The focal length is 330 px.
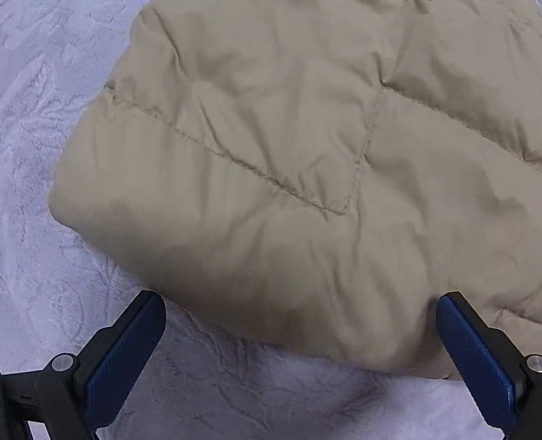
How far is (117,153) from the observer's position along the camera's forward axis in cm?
10.9

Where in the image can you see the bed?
[6, 102]

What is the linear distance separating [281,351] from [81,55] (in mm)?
185

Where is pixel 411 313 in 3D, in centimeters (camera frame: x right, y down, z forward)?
(5.6, 3.8, 12.0)

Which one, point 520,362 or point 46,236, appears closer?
point 520,362

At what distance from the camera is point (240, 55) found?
11.7cm

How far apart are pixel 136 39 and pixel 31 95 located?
0.248ft

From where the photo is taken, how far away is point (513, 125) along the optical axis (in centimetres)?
12.4

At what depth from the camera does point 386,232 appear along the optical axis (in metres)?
0.12

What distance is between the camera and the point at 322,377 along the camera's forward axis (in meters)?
0.15

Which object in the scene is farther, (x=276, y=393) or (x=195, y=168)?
(x=276, y=393)

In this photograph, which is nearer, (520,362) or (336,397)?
(520,362)

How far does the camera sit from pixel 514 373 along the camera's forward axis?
0.06 m

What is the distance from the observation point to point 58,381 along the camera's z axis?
2.35 inches

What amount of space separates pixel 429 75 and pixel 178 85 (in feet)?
0.35

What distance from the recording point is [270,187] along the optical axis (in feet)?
0.39

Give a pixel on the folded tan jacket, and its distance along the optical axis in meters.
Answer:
(349, 134), 0.120 meters

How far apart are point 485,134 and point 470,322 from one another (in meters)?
0.09

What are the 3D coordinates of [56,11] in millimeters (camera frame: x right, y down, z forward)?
(-139, -125, 141)
